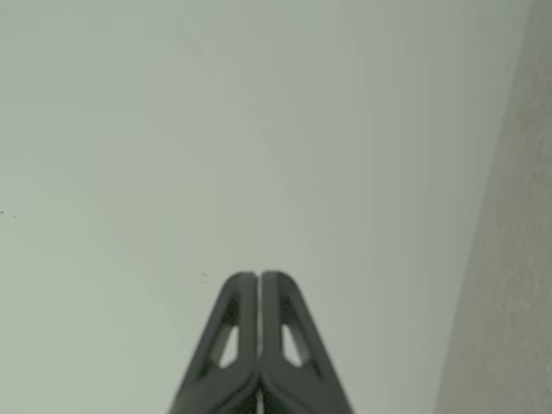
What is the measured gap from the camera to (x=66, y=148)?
0.65 metres

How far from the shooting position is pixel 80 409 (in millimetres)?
850

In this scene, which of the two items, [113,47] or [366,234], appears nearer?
[113,47]

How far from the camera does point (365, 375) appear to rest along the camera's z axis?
0.81m

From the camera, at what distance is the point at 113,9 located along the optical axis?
0.58 m

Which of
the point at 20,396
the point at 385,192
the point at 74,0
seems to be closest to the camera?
the point at 74,0

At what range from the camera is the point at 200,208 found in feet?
2.25

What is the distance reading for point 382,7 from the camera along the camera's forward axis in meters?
0.58

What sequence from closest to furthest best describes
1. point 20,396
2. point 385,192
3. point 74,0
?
point 74,0 < point 385,192 < point 20,396

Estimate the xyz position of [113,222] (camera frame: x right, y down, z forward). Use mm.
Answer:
(-195, 18, 697)

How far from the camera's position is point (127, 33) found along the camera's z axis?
592mm

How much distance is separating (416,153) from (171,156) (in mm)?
266

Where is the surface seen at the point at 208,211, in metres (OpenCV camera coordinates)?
(-0.080, 0.006, 0.689)

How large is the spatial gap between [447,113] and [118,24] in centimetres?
34.2

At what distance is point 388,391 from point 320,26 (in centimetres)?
50.5

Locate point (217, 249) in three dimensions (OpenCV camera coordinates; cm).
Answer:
(-7.2, 5.1, 71.4)

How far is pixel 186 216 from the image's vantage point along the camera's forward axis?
0.69 m

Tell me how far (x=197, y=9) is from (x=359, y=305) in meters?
0.40

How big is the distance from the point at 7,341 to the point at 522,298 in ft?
2.28

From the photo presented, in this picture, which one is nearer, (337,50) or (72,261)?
(337,50)

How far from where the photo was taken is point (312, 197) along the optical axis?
676mm

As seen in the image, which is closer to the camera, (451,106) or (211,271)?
(451,106)

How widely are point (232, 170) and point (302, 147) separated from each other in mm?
82
